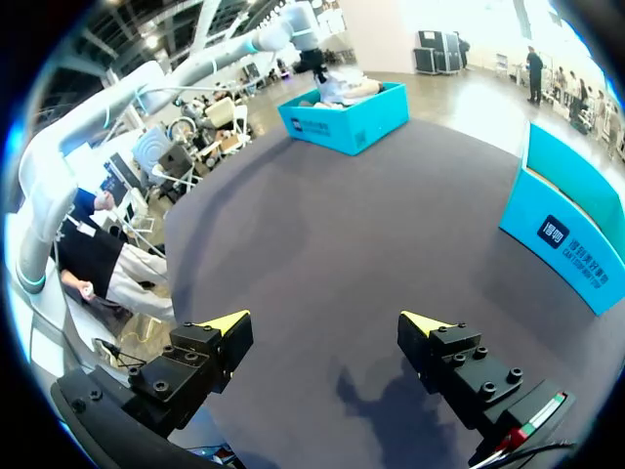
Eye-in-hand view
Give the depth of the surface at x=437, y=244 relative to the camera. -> It's about 32.2 cm away.
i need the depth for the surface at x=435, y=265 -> About 30.3 cm.
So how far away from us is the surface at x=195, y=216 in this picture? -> 62.3 cm or so.
